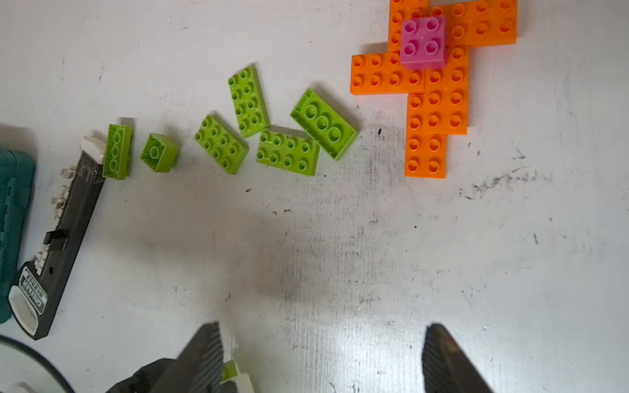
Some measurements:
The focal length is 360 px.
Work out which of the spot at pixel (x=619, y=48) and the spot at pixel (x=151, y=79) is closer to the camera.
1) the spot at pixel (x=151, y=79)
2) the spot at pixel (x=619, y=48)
2) the spot at pixel (x=619, y=48)
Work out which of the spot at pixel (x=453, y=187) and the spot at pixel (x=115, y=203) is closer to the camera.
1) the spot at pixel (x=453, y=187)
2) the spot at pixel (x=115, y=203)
1) the spot at pixel (x=453, y=187)
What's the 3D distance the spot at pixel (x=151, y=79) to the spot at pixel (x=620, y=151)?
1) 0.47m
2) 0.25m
1) 0.47m
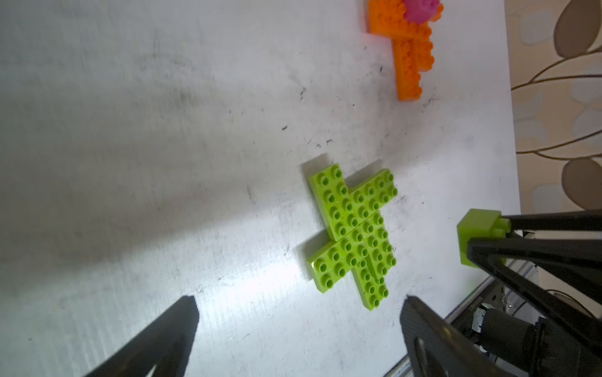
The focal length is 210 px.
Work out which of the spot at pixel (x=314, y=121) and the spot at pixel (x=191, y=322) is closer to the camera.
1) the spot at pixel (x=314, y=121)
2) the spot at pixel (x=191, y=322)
2) the spot at pixel (x=191, y=322)
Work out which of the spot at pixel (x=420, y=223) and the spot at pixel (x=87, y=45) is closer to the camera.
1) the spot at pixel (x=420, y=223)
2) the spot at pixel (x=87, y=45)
2) the spot at pixel (x=87, y=45)
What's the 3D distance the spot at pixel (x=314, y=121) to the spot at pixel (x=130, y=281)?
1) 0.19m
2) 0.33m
1) 0.19m
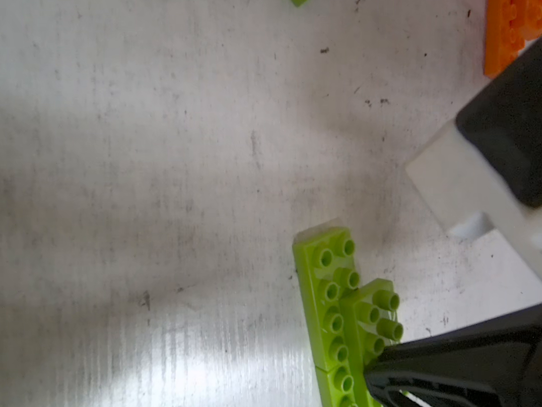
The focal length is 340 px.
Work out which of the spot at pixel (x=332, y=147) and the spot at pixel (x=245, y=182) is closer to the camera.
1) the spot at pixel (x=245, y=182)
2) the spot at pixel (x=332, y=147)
1) the spot at pixel (x=245, y=182)
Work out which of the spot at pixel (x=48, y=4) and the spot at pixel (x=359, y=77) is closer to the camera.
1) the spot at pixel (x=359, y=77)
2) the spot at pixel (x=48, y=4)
2) the spot at pixel (x=48, y=4)
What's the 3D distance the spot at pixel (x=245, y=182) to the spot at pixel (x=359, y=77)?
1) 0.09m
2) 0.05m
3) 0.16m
1) 0.09m
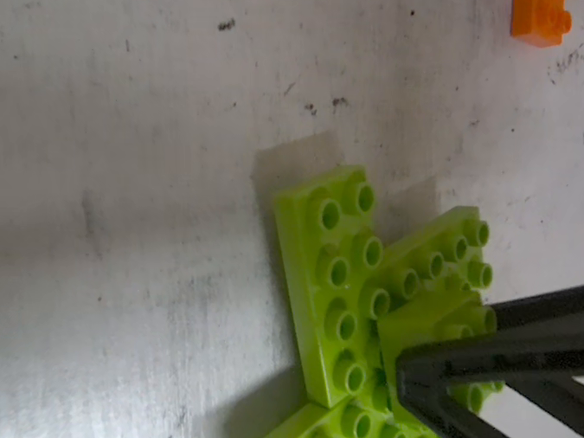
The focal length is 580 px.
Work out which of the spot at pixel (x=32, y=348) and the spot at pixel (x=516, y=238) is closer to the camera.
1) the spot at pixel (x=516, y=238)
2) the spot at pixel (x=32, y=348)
2) the spot at pixel (x=32, y=348)
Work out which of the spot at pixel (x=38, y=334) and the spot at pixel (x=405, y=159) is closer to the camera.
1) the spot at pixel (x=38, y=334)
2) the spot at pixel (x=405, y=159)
1) the spot at pixel (x=38, y=334)
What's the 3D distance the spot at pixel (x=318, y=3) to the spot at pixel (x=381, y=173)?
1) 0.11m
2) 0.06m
2) 0.06m
